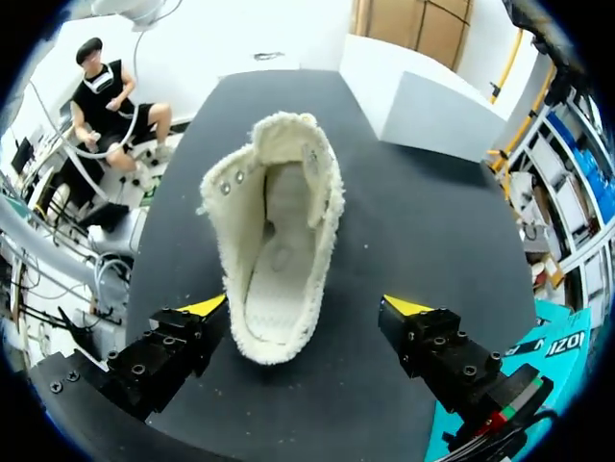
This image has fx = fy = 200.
From the camera's viewpoint, the closer of the spot at pixel (x=380, y=295) and the spot at pixel (x=395, y=183) is the spot at pixel (x=380, y=295).
Of the spot at pixel (x=159, y=267) and the spot at pixel (x=150, y=115), the camera is closer to the spot at pixel (x=159, y=267).
The z-distance from the camera to the spot at pixel (x=147, y=184) is 120cm.
The spot at pixel (x=395, y=183) lies at a distance from the spot at pixel (x=473, y=296) of about 20cm.
Seen from the camera, the spot at pixel (x=258, y=183) lies at a depth of 19cm.
The distance of the spot at pixel (x=258, y=183) from the spot at pixel (x=159, y=267) is about 16cm.
The spot at pixel (x=473, y=296) lies at roughly 19cm from the camera.
